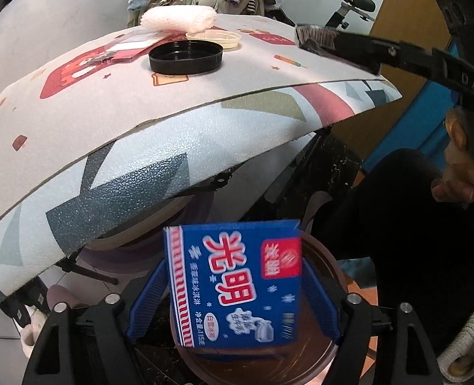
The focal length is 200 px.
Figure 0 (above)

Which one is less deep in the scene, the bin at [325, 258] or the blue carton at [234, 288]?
blue carton
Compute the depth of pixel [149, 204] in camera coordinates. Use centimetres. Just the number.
12.6
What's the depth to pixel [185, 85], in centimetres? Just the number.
18.2
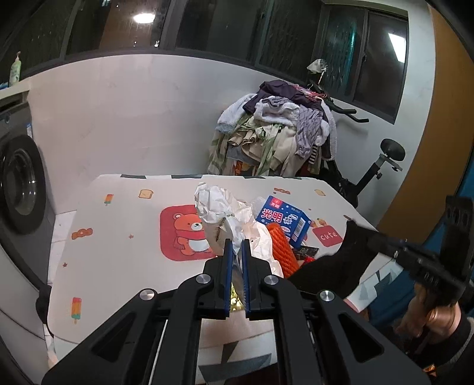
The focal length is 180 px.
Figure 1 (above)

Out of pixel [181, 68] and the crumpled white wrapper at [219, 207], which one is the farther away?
pixel [181, 68]
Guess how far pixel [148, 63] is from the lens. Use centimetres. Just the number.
74.3
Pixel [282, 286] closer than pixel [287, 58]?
yes
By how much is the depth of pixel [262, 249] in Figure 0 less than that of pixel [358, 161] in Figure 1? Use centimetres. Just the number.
118.4
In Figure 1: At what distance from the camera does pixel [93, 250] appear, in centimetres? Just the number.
29.0
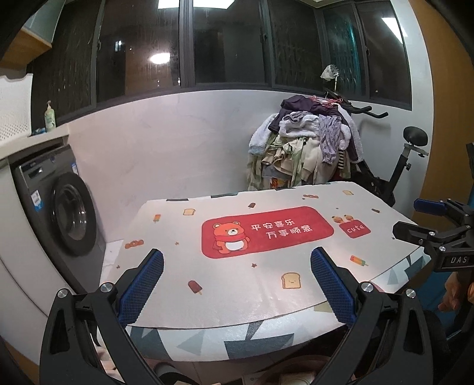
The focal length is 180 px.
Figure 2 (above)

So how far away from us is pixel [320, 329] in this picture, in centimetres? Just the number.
23.9
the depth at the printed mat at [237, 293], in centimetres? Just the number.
32.8
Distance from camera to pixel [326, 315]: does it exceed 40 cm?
no
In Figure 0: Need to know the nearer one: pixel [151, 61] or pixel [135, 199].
pixel [135, 199]
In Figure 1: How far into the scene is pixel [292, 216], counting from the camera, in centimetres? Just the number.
37.4
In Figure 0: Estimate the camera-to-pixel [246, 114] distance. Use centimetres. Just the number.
17.3
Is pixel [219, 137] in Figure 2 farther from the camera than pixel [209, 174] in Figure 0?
yes
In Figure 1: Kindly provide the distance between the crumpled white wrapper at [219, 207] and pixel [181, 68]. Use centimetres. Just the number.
112.0
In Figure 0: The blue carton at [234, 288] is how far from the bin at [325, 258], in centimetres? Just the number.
22.6
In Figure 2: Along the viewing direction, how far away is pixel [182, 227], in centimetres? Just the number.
54.2
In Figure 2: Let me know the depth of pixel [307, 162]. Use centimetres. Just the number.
94.4
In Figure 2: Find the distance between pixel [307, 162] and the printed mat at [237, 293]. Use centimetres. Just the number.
82.4
